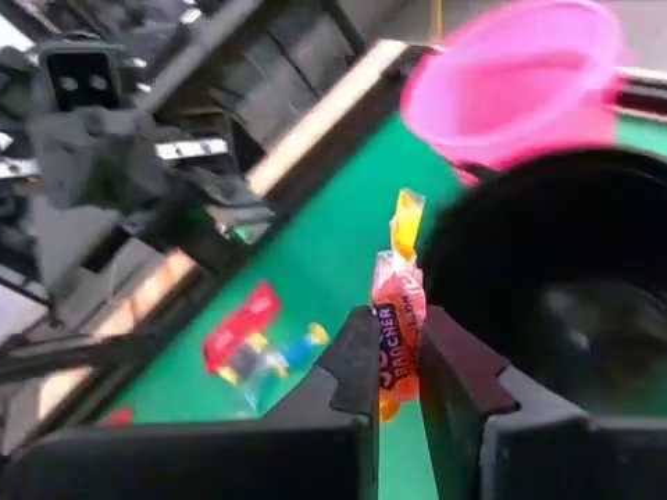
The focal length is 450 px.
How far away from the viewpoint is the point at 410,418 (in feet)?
1.057

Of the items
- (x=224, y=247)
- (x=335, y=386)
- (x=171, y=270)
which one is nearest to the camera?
(x=335, y=386)

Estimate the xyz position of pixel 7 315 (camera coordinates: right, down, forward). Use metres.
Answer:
(-1.961, 0.399, 2.829)

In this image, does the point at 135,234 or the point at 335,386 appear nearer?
the point at 335,386

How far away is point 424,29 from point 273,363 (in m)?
2.562

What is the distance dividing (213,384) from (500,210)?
34.9 cm

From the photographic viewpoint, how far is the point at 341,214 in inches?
20.42

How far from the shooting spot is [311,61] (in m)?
2.867

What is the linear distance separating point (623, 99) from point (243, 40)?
65.6cm

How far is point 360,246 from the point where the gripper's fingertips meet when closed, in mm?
359

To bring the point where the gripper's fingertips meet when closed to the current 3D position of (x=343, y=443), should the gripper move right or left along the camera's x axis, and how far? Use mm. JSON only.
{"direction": "left", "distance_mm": 17}

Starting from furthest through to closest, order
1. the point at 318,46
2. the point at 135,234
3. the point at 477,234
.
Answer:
the point at 318,46
the point at 135,234
the point at 477,234

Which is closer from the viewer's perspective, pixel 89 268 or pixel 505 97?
pixel 505 97

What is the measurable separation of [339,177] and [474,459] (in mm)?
514

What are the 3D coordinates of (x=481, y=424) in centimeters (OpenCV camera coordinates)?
(2.1, 2.5, 6.4)

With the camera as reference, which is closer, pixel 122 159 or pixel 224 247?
pixel 122 159

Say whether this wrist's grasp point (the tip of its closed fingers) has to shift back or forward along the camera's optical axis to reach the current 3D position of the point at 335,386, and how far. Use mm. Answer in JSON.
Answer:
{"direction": "back", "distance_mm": 41}

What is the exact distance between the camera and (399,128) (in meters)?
0.551

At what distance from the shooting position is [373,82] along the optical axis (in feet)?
2.082

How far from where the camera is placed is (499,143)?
10.60 inches

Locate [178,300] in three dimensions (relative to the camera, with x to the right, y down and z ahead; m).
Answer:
(-0.198, 0.065, 0.591)

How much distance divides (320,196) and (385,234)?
0.140 metres

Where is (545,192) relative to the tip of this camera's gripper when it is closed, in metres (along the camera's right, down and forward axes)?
(0.103, -0.052, 0.141)

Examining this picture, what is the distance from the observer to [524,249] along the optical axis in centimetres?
27.0

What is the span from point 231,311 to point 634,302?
0.405 m

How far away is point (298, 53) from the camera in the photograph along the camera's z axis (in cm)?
286.8

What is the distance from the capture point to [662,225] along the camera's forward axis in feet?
0.692
